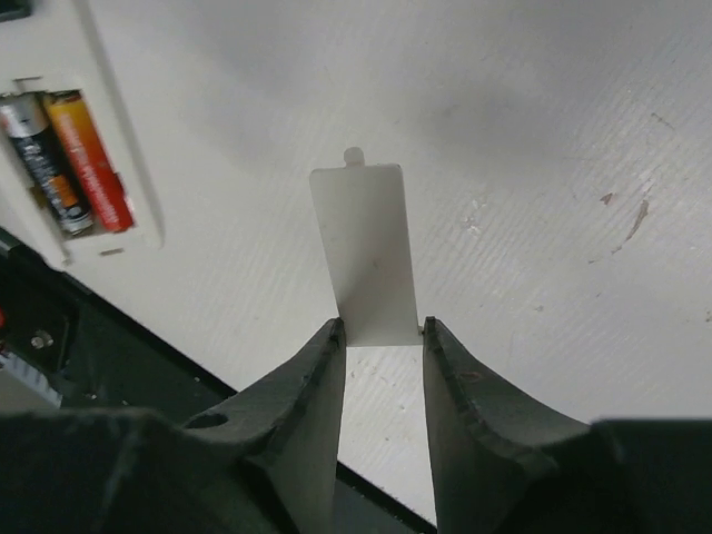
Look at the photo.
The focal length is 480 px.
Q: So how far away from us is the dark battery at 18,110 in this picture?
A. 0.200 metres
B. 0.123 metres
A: B. 0.123 metres
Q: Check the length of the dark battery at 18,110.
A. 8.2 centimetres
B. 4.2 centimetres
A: B. 4.2 centimetres
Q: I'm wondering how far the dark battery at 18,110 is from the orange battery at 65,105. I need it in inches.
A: 0.4 inches
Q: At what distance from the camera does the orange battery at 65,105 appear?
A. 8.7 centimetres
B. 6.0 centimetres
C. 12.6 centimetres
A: C. 12.6 centimetres
